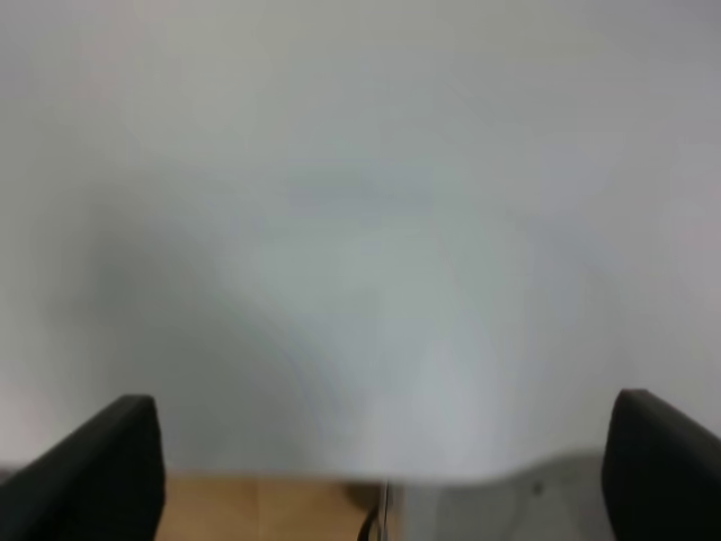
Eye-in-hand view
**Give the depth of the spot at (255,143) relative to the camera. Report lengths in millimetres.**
228 mm

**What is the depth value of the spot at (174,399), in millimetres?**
270 mm

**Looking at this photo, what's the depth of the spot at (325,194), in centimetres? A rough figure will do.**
23 cm

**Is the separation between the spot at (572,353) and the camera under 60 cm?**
yes

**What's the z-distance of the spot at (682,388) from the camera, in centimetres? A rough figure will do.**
26 cm

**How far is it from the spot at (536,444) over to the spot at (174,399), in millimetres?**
144 mm

